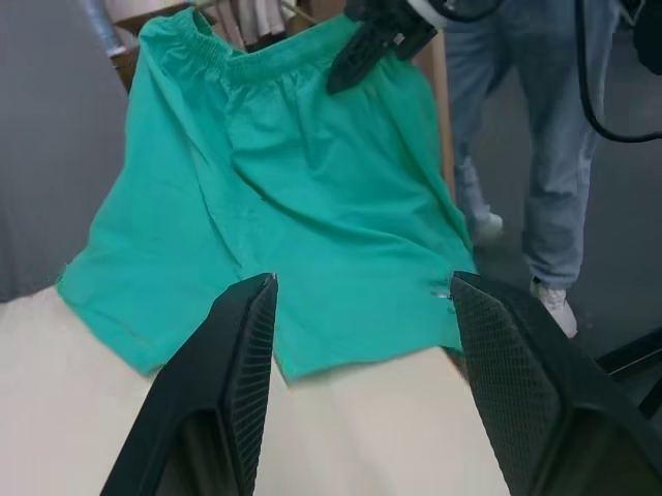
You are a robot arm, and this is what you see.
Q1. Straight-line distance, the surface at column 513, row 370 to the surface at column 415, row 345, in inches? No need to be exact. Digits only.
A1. 9

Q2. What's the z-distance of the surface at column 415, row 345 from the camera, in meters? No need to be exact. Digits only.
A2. 0.29

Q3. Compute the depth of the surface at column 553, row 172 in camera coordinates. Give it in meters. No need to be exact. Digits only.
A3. 0.89

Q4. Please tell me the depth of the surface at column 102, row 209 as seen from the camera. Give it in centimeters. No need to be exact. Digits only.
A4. 38

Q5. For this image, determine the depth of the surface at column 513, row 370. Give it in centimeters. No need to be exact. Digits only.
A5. 7

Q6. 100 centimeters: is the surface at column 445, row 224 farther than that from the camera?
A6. No

